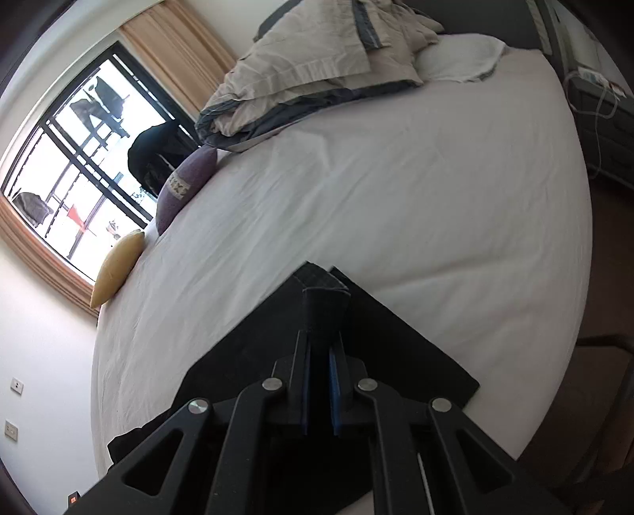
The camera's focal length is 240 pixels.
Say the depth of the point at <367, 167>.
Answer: 37.9 centimetres
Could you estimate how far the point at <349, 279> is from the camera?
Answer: 26.0 centimetres
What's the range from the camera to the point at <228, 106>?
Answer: 72.7 centimetres
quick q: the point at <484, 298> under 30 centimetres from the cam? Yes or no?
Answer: yes
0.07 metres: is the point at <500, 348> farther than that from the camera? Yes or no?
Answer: yes
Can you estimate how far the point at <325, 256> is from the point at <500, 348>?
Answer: 21.8 centimetres
